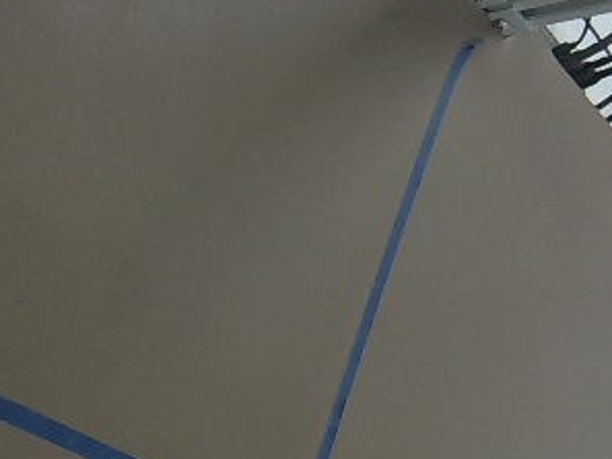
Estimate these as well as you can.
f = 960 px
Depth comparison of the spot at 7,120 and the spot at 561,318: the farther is the spot at 561,318.
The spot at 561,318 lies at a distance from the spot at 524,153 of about 13.2 cm.
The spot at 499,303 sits 69.0 cm from the camera.
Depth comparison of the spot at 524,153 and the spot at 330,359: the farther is the spot at 524,153.
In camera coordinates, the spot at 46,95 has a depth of 43.9 cm.
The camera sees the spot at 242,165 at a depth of 52.3 cm.
